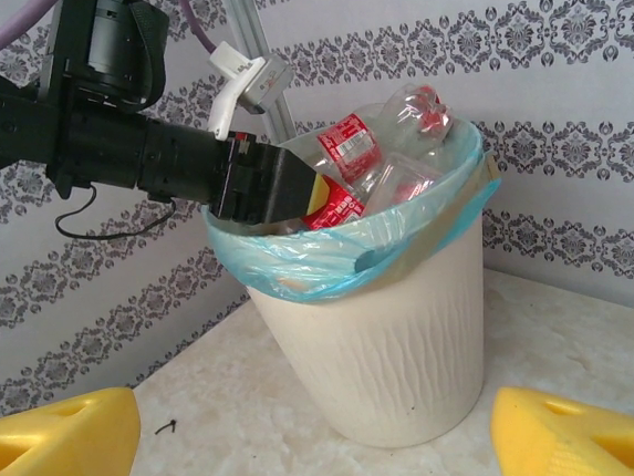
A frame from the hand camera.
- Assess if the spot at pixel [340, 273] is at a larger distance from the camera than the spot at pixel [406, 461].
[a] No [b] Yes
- a
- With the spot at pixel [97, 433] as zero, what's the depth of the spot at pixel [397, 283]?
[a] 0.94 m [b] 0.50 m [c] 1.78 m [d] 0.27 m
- d
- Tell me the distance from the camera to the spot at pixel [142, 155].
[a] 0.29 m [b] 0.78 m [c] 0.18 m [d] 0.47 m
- a
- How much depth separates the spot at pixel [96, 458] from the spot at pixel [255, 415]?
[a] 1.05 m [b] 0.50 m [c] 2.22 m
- b
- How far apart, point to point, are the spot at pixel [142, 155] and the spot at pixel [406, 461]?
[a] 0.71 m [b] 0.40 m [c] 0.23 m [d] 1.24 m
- b
